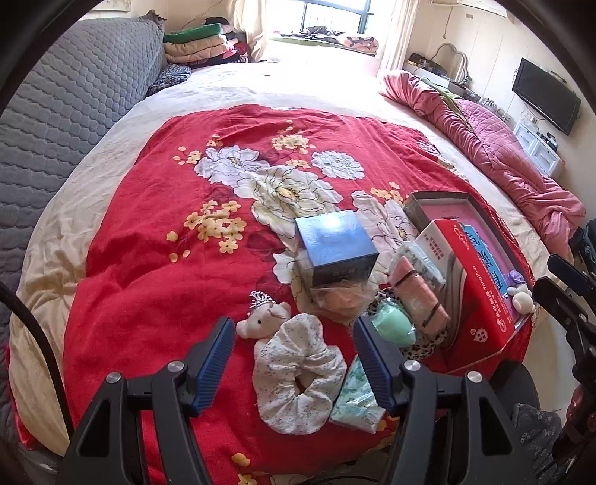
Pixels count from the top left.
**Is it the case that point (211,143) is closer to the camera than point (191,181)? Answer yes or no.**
No

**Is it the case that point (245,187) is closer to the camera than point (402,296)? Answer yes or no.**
No

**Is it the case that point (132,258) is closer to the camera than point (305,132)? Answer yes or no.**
Yes

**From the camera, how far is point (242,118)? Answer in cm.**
Approximately 48.8 centimeters

